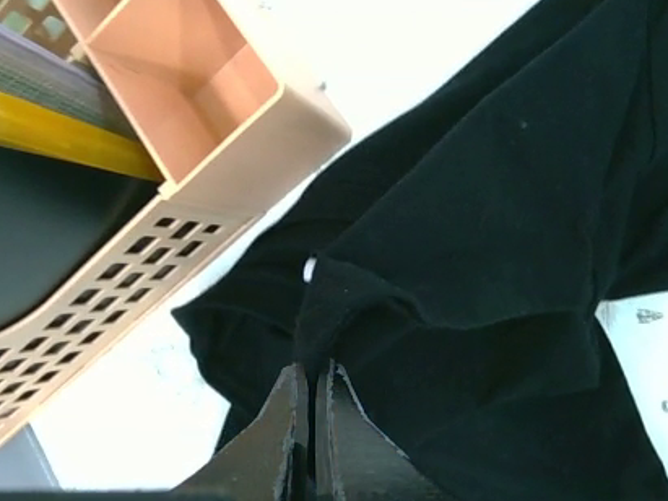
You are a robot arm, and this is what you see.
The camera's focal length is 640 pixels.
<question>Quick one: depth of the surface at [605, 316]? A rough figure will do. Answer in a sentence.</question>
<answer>That's 29 cm.</answer>
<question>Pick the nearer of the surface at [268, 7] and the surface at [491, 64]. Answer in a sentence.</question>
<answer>The surface at [491, 64] is the nearer one.</answer>
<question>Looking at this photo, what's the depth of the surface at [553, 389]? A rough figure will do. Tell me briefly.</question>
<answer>Approximately 28 cm.</answer>
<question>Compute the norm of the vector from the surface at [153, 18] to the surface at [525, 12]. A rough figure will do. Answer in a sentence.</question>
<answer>The distance is about 17 cm.</answer>
